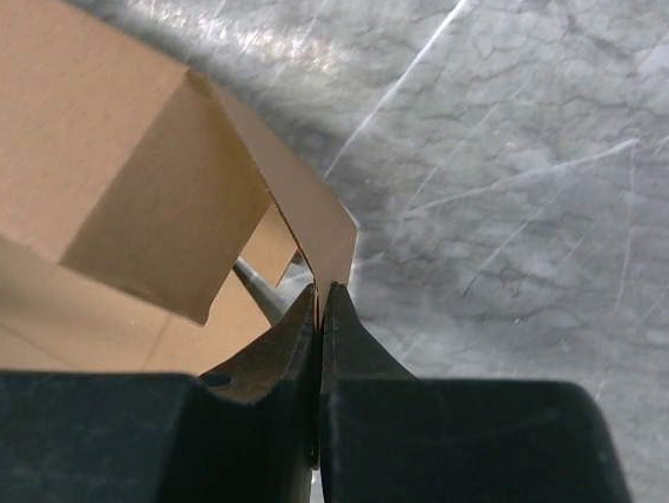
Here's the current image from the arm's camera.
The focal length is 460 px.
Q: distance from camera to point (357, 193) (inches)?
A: Approximately 7.5in.
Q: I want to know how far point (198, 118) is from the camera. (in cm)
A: The depth is 12.5cm.
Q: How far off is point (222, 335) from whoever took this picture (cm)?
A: 21.6cm from the camera.
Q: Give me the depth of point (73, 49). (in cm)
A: About 11.9cm from the camera.
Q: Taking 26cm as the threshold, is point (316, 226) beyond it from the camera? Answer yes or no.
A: no
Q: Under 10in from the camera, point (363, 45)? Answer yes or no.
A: yes
